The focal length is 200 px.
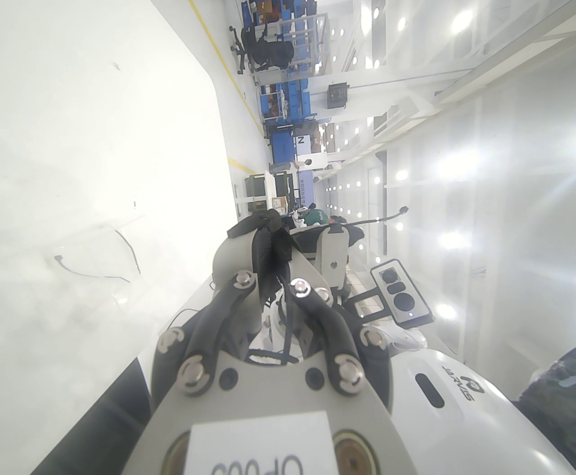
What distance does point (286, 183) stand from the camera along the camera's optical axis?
11.453 feet

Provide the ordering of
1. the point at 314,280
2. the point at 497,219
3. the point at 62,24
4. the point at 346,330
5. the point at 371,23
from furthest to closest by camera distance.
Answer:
1. the point at 371,23
2. the point at 497,219
3. the point at 62,24
4. the point at 314,280
5. the point at 346,330

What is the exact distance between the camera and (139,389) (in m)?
0.65

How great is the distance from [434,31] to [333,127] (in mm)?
2935

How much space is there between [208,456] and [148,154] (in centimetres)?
42.1

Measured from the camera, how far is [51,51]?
8.62 inches

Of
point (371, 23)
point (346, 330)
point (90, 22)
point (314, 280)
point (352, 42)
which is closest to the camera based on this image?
point (346, 330)

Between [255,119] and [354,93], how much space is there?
2419mm

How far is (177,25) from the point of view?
184.3cm

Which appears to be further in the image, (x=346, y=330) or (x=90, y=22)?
(x=90, y=22)

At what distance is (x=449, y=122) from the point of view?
393.0cm

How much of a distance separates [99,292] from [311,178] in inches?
260.07

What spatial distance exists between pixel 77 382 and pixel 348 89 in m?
6.11

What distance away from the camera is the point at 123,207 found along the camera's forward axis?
29.3 cm

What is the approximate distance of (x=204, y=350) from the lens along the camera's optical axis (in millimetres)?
67

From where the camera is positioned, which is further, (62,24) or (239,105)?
(239,105)

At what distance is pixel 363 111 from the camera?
4.97m

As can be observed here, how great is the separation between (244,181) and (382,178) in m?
4.47

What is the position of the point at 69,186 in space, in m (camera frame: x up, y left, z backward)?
(0.055, 0.232, -0.225)

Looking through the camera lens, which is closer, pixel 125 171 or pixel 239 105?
pixel 125 171

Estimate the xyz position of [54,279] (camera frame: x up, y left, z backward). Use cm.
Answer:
(-4.4, 22.4, -20.2)

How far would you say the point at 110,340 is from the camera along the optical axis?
0.25 m

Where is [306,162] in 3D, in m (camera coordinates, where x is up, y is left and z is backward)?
(2.338, -0.940, -6.343)
